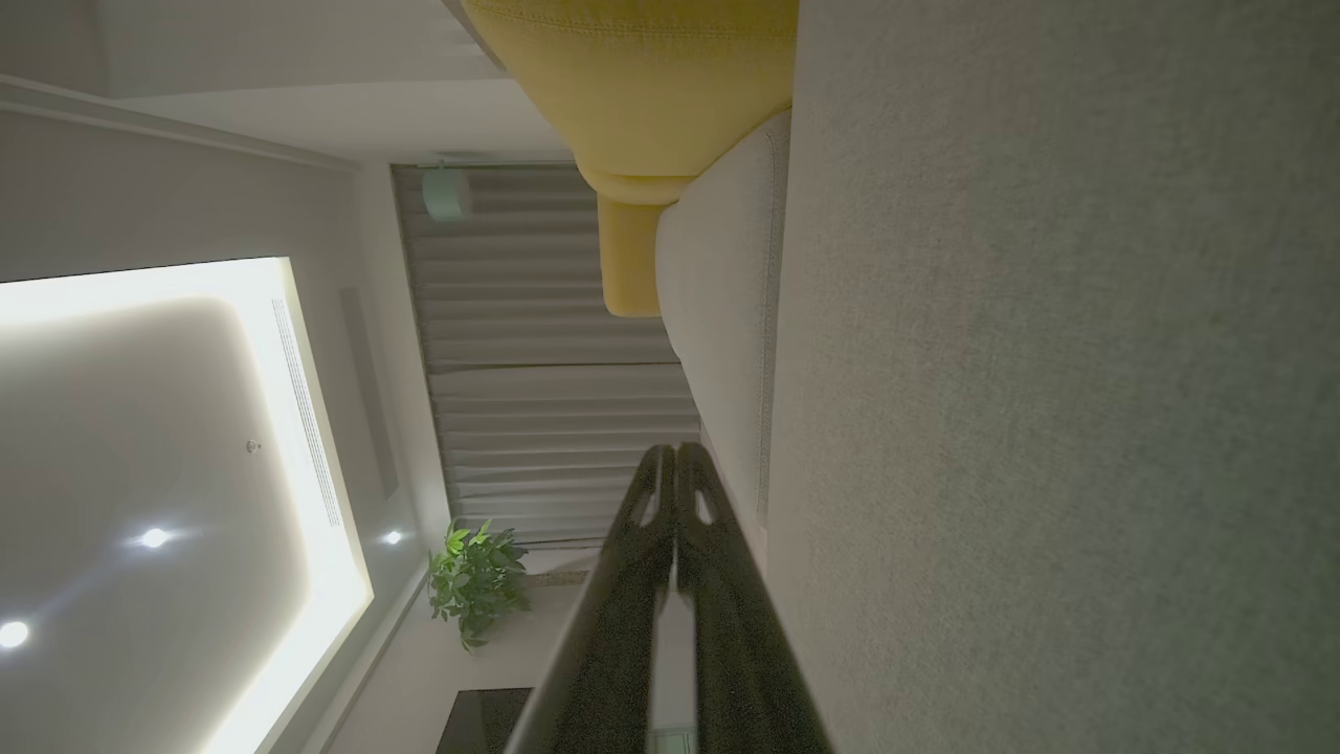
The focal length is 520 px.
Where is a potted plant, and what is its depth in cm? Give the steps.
Position in the image: (477, 580)
Opposite edges: (476, 531), (478, 646)
Apparent size = √((478 - 476)² + (646 - 531)²) = 115 px
Physical size ≈ 77.7 cm
Distance = focal length × physical size / apparent size = 520 × 77.7 / 115 = 351.3 cm
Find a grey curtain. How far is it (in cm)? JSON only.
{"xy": [544, 345], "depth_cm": 390.8}
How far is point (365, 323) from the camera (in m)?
3.623
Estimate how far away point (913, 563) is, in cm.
20.9
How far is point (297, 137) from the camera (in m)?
2.448
